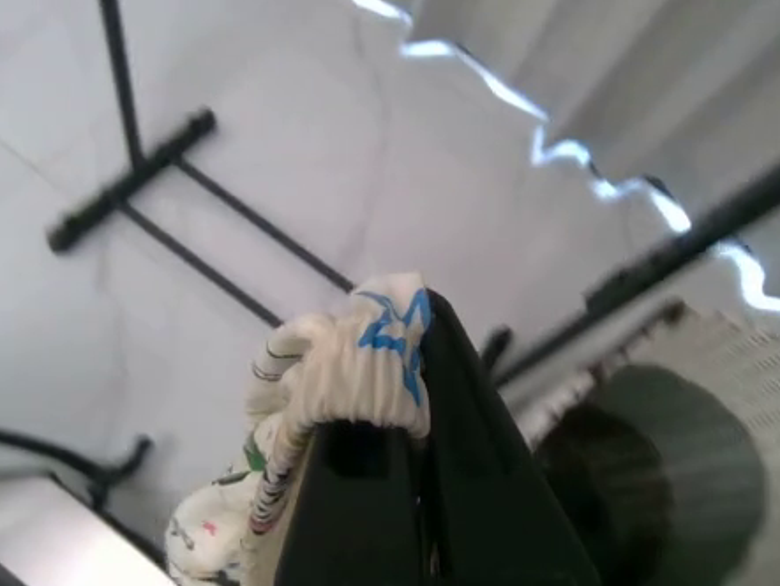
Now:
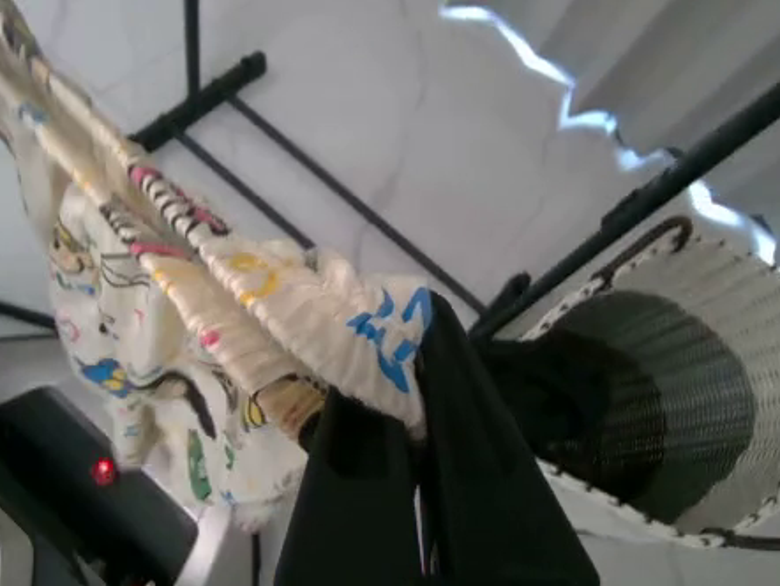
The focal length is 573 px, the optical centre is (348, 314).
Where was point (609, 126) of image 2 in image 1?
[582, 156]
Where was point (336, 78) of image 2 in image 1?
[292, 129]
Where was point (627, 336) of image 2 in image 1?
[621, 400]
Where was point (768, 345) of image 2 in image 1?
[775, 410]
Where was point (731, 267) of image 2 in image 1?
[730, 336]
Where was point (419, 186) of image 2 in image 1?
[387, 239]
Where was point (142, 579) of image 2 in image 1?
out of view
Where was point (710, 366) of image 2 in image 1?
[713, 430]
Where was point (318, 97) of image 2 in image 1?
[274, 152]
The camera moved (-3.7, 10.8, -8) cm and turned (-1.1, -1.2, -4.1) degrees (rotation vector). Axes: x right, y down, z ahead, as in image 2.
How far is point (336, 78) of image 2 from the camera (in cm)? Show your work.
Same point in image 1: (292, 129)
Lens distortion: small
Without the rotation = (292, 129) rotated by (1.1, 1.2, 4.1) degrees = (318, 114)
Disparity in y = 114 - 78 = 36 px
Pixels from centre = 114 - 314 = -200 px
Depth = (focal length · move down - pixels from centre · move ahead) / disparity = (573 · 10.8 - (-200) · (-8)) / 36 = (6188.4 - 1600) / 36 = 4588.4 / 36 = 127.5 cm
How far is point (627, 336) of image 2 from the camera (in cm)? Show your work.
Same point in image 1: (621, 400)
Lens distortion: small
Without the rotation = (621, 400) rotated by (1.1, 1.2, 4.1) degrees = (628, 409)
Disparity in y = 409 - 336 = 73 px
Pixels from centre = 409 - 314 = 95 px
Depth = (focal length · move down - pixels from centre · move ahead) / disparity = (573 · 10.8 - 95 · (-8)) / 73 = (6188.4 - (-760)) / 73 = 6948.4 / 73 = 95.2 cm
